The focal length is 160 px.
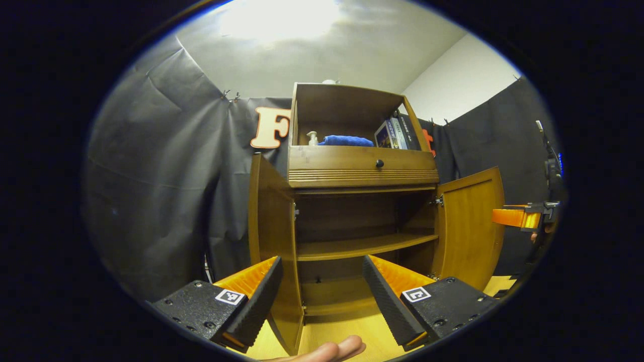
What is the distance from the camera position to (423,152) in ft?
1.71

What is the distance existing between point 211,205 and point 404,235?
87.4 centimetres

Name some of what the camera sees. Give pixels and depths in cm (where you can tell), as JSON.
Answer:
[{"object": "floor", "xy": [341, 327]}, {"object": "brown wooden shoe cabinet", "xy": [362, 173], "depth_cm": 46.5}, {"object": "dark knob", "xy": [379, 163], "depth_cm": 46.4}, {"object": "small bottle", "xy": [312, 138], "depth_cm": 71.2}, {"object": "blue cloth", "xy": [346, 141], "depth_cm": 52.1}]

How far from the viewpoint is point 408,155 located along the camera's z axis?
50.8 cm

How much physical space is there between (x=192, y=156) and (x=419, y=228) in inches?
41.22

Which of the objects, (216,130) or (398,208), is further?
(398,208)

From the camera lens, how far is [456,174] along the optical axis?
99.9 cm

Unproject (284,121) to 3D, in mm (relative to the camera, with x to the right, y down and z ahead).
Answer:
(-226, -425, 891)

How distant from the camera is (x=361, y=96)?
0.69 metres

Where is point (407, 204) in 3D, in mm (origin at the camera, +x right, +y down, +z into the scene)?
(427, 119, 708)

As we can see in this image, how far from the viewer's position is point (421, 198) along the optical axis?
59.4 cm

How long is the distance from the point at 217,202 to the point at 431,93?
89.96 inches

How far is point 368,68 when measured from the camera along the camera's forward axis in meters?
1.54

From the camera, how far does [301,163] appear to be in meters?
0.45

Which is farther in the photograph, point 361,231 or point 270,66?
point 270,66

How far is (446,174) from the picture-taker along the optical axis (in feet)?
3.27

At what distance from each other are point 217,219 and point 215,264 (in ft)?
0.78

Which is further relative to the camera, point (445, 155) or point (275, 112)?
point (445, 155)
